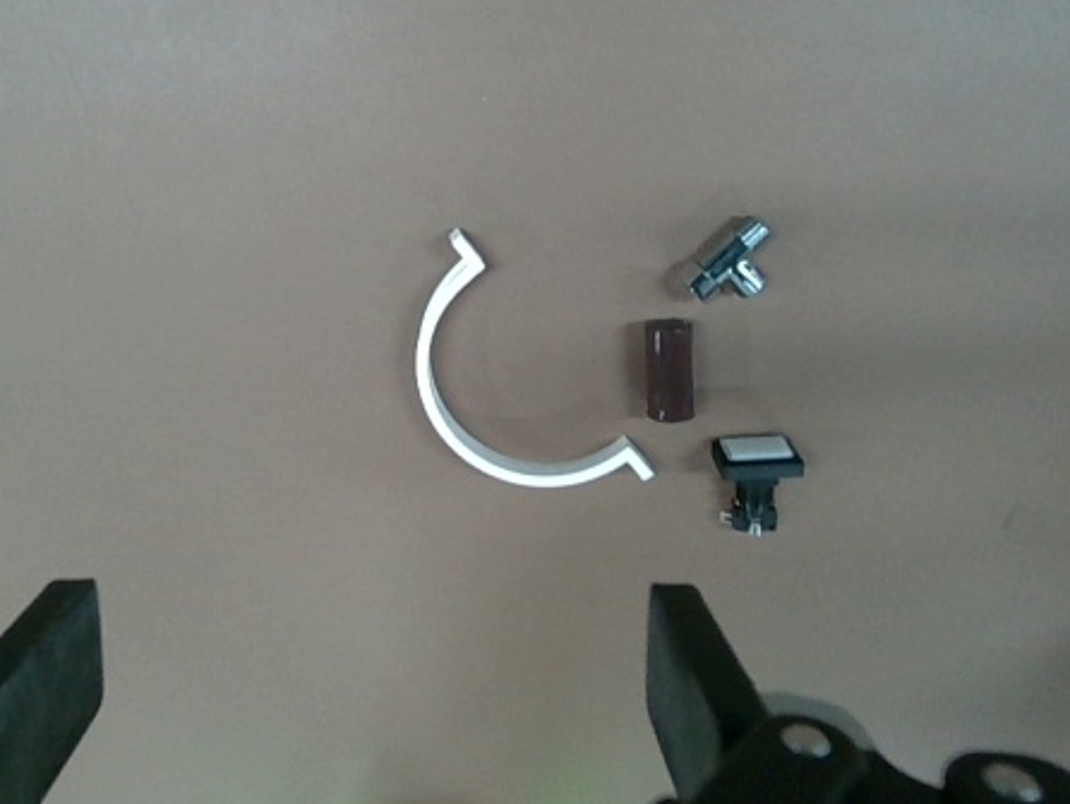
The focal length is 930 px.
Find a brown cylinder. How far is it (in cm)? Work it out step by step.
Pixel: (668, 334)
Edges: (668, 319), (671, 420)
Span in pixels = √((671 - 668)² + (420 - 319)²) = 101 px
Real span ≈ 6.4 cm
Distance from the camera = focal length · real span / span in pixels = 930 · 6.4 / 101 = 58.9 cm
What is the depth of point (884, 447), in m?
0.603
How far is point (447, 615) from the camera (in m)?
0.643
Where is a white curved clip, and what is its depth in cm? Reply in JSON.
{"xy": [545, 476], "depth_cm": 59.8}
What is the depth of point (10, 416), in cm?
63.1
